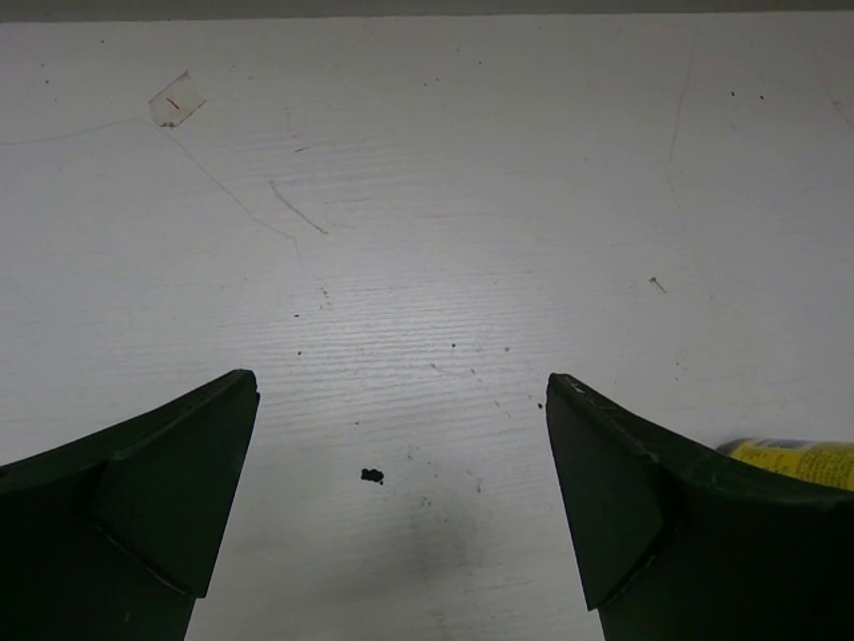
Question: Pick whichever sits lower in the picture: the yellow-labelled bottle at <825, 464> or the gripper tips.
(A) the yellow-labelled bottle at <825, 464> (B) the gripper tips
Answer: (A) the yellow-labelled bottle at <825, 464>

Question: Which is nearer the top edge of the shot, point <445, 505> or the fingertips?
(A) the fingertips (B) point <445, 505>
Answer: (A) the fingertips

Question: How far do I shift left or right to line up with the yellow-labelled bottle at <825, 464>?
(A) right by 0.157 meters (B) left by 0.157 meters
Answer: (A) right by 0.157 meters

